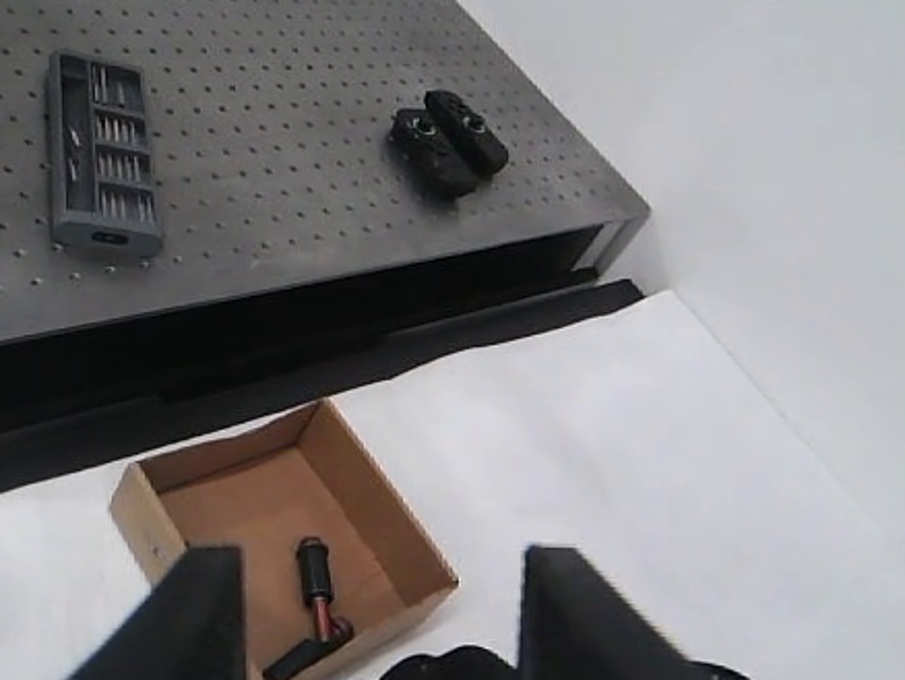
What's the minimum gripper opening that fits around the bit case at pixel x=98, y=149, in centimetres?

The width across the bit case at pixel x=98, y=149 works out to 6.6 centimetres.

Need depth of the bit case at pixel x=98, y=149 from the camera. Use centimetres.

Relative to the camera, the bit case at pixel x=98, y=149 sits at a depth of 67.4 centimetres.

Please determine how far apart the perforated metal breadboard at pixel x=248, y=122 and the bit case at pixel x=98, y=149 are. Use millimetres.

The real-world distance between the perforated metal breadboard at pixel x=248, y=122 and the bit case at pixel x=98, y=149 is approximately 156 millimetres.

